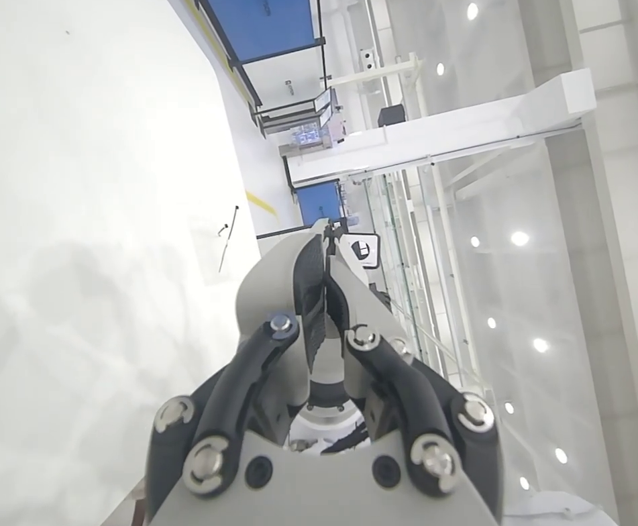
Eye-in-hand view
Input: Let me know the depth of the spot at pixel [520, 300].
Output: Roughly 380.6 cm.
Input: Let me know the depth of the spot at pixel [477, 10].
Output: Roughly 346.2 cm.
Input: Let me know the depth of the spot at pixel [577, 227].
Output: Roughly 299.3 cm.
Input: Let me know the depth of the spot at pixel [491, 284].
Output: Roughly 429.8 cm.
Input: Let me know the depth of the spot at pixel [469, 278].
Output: Roughly 478.1 cm.
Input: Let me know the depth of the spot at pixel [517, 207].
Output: Roughly 361.0 cm.
